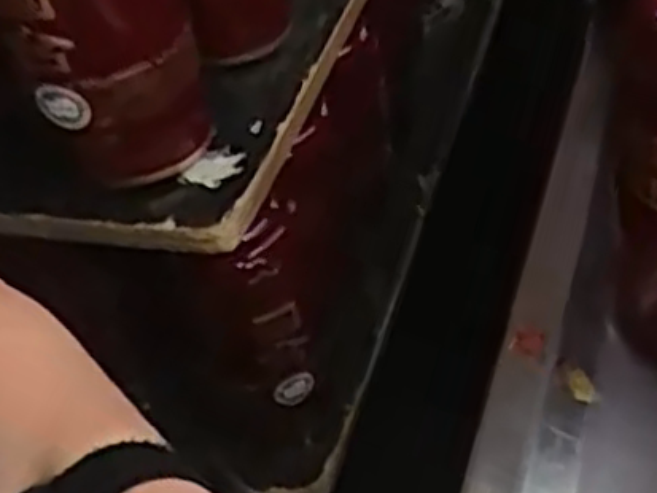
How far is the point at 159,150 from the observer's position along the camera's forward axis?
20.42 inches

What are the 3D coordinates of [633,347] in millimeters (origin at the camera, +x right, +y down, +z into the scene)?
(134, 45, 441)

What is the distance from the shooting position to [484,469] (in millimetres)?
403

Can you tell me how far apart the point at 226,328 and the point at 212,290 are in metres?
0.024

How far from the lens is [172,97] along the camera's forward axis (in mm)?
513

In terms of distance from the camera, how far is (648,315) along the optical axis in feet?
1.454

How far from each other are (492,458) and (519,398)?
0.103 feet

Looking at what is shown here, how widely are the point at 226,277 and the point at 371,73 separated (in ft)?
0.644

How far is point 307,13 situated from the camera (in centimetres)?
61.5

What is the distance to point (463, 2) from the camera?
981mm

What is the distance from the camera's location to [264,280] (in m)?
0.553

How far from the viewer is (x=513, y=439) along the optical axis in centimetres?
41.2

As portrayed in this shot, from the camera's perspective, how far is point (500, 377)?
0.439 m

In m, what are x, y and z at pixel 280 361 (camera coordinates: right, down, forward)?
(-0.024, 0.064, 0.586)

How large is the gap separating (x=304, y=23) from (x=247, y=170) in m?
0.133

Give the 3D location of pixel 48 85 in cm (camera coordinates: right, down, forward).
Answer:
(-11.7, -7.0, 46.8)
